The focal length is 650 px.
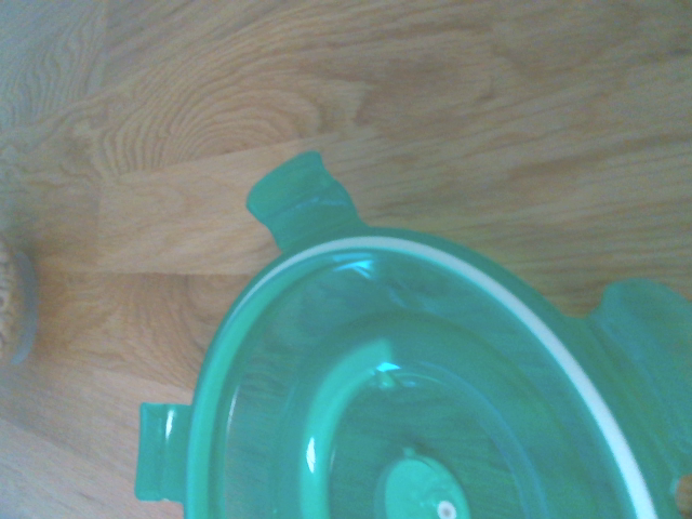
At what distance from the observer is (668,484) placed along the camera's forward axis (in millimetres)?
139

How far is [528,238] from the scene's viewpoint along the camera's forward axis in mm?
174

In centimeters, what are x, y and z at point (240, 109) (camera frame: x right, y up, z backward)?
(-4.3, 5.8, -26.5)

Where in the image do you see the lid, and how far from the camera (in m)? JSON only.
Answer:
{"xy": [410, 400], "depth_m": 0.194}

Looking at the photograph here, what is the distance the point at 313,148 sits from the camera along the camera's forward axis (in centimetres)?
23.4

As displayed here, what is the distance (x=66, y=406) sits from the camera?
14.44 inches

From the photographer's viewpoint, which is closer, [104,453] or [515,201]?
[515,201]

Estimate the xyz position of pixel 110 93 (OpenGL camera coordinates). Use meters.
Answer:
(-0.124, 0.085, -0.348)

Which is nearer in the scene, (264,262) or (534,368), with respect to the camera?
(534,368)

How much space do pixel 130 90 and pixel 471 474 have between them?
253 millimetres

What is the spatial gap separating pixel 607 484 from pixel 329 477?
0.314ft

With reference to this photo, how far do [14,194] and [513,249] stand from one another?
0.375 meters

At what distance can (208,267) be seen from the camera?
10.88 inches

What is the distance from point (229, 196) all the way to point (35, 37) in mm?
253

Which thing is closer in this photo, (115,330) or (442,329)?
(442,329)

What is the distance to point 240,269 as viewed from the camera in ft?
0.855

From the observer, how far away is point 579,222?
6.51 inches

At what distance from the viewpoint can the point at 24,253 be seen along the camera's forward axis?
42.0 centimetres
